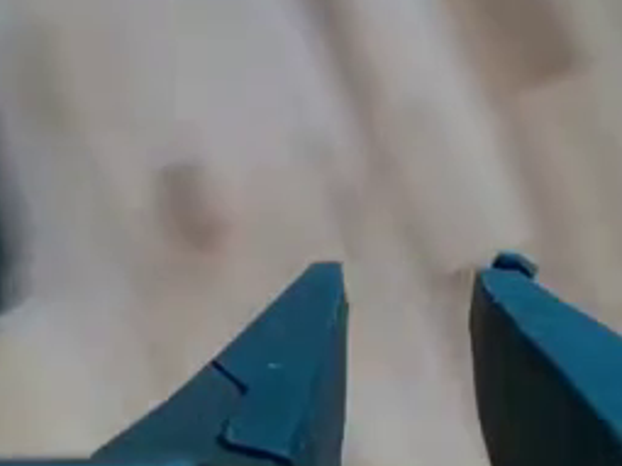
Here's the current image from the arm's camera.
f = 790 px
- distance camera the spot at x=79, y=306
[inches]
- 11.1 in
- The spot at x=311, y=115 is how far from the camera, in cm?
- 27.8 cm
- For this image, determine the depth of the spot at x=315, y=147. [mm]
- 279 mm
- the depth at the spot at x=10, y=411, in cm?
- 28.5 cm
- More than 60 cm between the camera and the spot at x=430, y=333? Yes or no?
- No
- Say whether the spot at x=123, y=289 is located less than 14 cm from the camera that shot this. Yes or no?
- No
